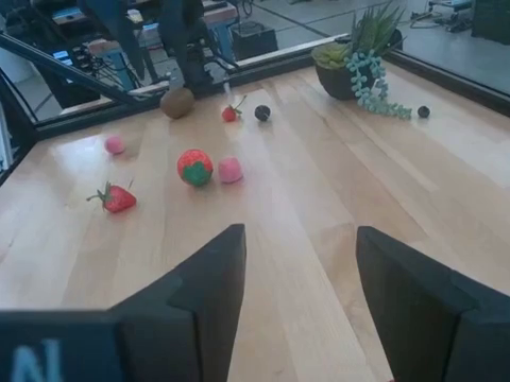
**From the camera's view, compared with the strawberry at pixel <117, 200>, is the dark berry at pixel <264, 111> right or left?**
right

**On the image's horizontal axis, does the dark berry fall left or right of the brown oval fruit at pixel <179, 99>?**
right

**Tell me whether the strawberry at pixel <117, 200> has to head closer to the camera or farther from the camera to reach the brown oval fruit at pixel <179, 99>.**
farther

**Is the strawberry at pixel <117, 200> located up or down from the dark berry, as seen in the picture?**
down

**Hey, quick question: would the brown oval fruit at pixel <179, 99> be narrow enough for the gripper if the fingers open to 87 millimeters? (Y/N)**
Y

